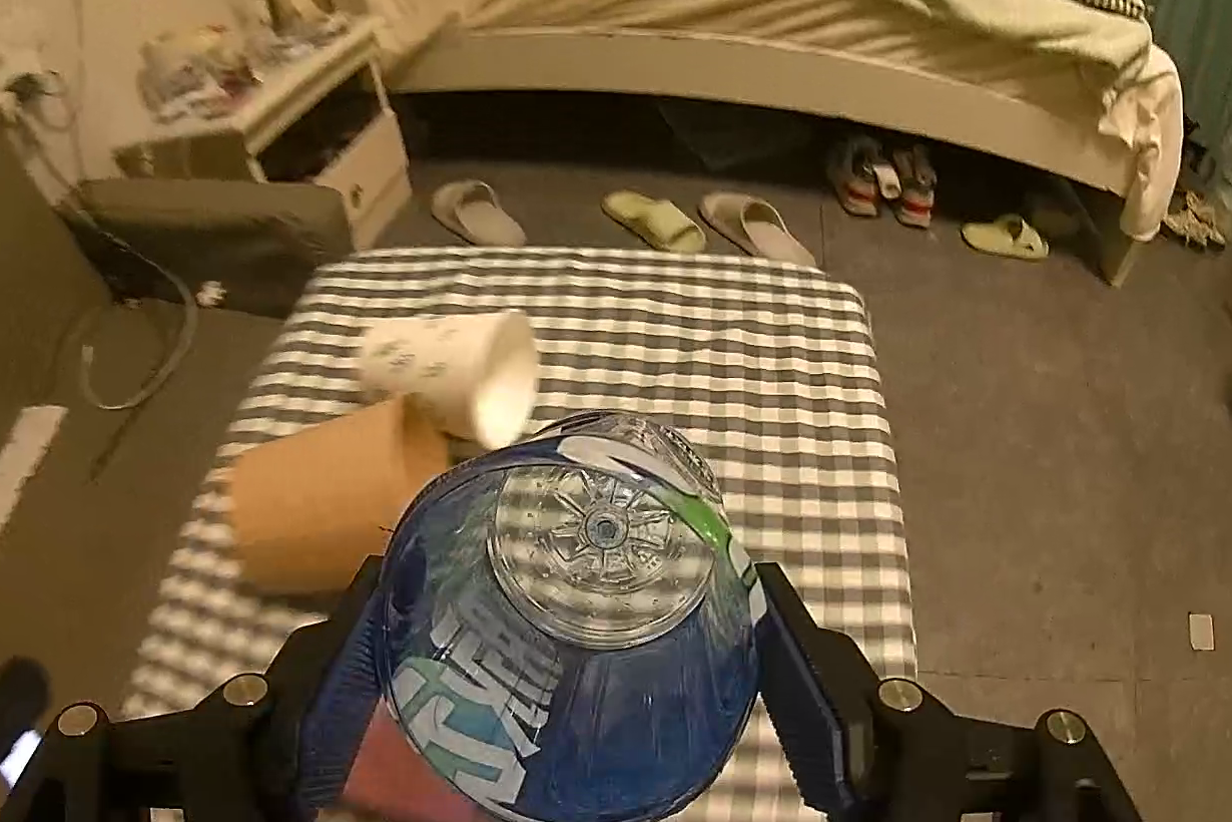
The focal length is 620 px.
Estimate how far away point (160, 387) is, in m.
0.660
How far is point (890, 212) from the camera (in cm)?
123.6
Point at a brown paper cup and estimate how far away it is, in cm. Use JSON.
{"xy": [321, 497], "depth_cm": 23.4}
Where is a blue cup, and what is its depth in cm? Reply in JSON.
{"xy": [565, 587], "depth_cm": 9.1}
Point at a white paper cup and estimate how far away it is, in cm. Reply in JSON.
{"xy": [471, 371], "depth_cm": 28.5}
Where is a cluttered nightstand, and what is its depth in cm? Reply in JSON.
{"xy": [286, 144], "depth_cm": 98.0}
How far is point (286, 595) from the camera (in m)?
0.281
